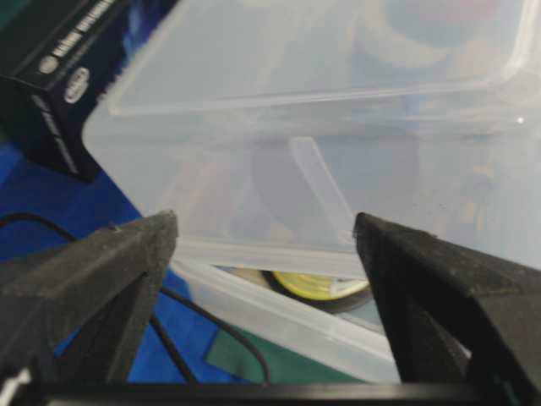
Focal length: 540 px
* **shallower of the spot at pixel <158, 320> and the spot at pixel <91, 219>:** The spot at pixel <158, 320>.
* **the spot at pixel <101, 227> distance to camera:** 37 centimetres.
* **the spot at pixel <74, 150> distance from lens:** 36 centimetres.
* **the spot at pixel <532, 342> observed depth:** 9 centimetres.
